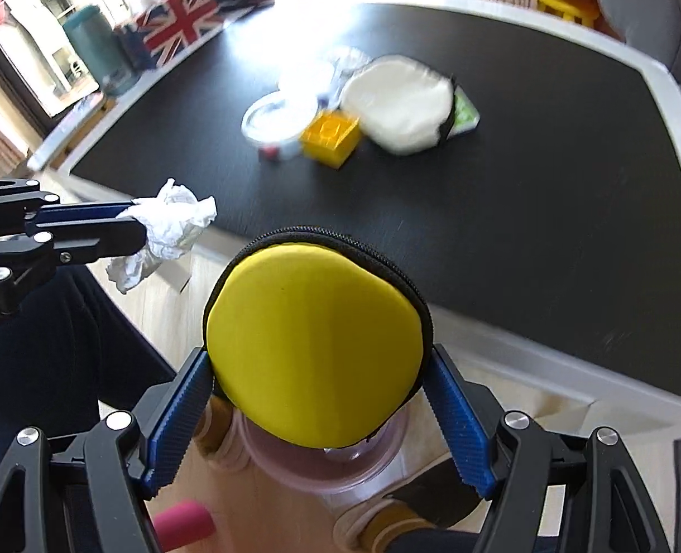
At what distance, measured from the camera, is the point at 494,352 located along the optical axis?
0.580ft

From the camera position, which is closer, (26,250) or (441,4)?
(26,250)

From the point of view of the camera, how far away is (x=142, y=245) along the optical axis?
0.439 ft

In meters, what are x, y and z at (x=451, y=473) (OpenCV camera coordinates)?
(0.181, 0.312, 0.462)

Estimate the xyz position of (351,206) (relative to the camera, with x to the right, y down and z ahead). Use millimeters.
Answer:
(7, -44, 217)

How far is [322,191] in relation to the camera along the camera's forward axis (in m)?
0.23

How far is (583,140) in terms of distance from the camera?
22.0 centimetres

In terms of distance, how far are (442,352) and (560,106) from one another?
283mm

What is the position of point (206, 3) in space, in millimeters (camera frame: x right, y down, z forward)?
(-210, -449, 398)

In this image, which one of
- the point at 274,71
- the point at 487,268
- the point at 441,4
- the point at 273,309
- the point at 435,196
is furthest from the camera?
the point at 441,4

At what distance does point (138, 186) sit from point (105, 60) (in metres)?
0.28

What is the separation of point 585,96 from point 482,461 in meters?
0.36

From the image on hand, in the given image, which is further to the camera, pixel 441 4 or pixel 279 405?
pixel 441 4

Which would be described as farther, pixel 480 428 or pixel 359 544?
pixel 359 544

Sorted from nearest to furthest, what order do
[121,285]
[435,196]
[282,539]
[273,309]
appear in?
[273,309]
[121,285]
[435,196]
[282,539]

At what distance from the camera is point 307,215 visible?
21.9 centimetres

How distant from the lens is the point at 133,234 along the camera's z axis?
0.424ft

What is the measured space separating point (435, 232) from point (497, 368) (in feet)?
0.29

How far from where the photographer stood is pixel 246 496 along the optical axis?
517 mm

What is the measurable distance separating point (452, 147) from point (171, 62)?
0.44 m

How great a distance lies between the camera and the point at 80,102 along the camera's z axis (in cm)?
35.4

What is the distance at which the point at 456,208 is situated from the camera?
8.11 inches

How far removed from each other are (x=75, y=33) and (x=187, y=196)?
416mm
